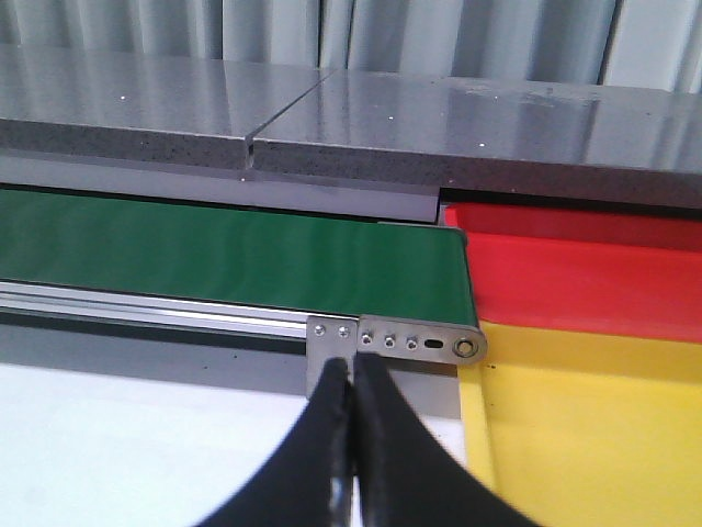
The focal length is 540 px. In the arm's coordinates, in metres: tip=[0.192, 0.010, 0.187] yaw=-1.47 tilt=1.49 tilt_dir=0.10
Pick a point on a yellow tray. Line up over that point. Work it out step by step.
Yellow tray: at (591, 427)
Spot straight below the gripper: below the picture
Error right in the picture ~ 0.156 m
Error up in the picture ~ 0.181 m
Picture right, in the arm's axes = (cos(yaw), sin(yaw)) = (cos(-1.47), sin(-1.47)) = (0.101, -0.995)
Picture up, in the arm's axes = (-sin(yaw), cos(yaw)) = (0.995, 0.101)
Move = error right * picture right + error up * picture up = 0.156 * (0.101, -0.995) + 0.181 * (0.995, 0.101) = (0.196, -0.137) m
Goal = tip + move = (0.192, 0.010) + (0.196, -0.137) = (0.388, -0.127) m
Length of the move = sqrt(0.196**2 + (-0.137)**2) = 0.239 m
Lined up already (within 0.02 m)? 0.239 >= 0.02, so no
